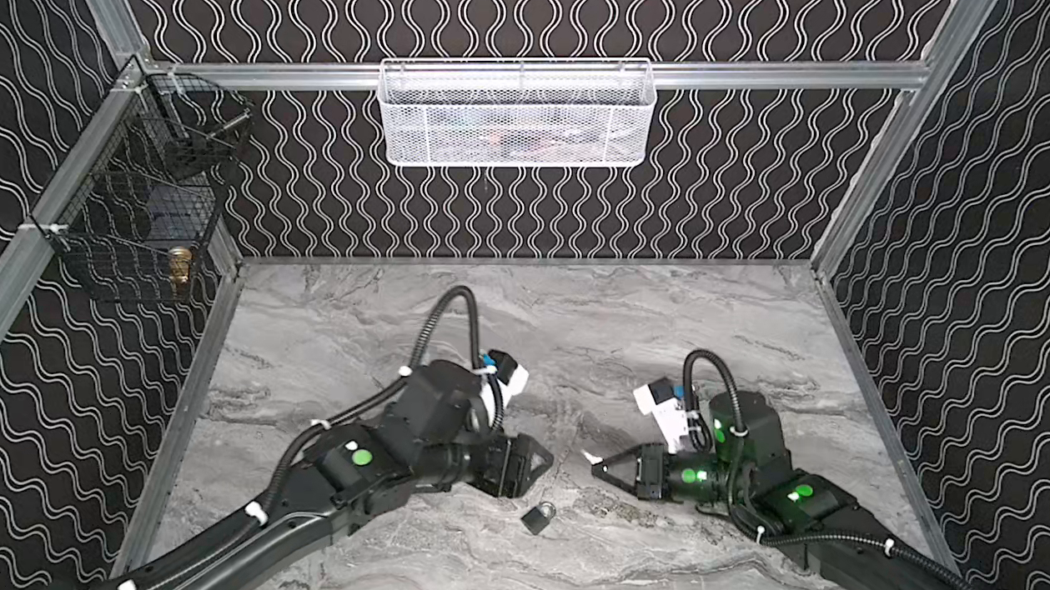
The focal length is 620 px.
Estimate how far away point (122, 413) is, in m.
0.912
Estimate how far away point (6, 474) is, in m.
0.694
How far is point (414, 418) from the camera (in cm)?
56.1
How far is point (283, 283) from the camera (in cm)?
121.0
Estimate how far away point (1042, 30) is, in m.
0.763
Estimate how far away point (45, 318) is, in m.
0.748
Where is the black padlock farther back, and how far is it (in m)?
(536, 519), 0.895 m
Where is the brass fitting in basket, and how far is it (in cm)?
(179, 256), 82.6 cm
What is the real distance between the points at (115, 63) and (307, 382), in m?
0.553
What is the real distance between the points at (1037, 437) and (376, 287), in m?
1.006
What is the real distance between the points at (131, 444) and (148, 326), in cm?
18.5
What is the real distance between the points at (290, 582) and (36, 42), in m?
0.745
